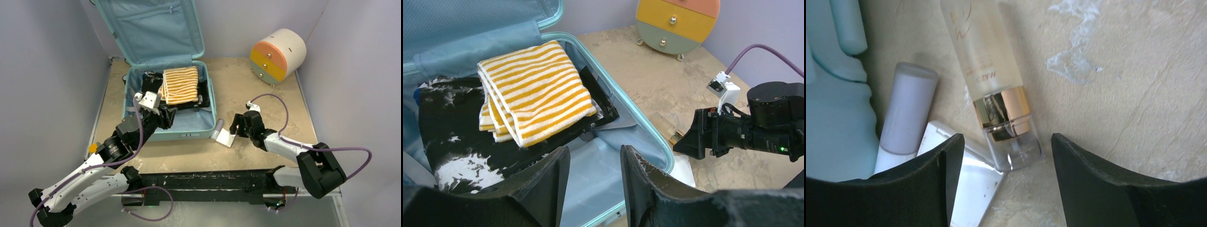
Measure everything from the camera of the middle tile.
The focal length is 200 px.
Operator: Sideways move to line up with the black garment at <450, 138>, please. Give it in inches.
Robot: 10.0 in to the left
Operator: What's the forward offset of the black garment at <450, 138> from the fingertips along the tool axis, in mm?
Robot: 119 mm
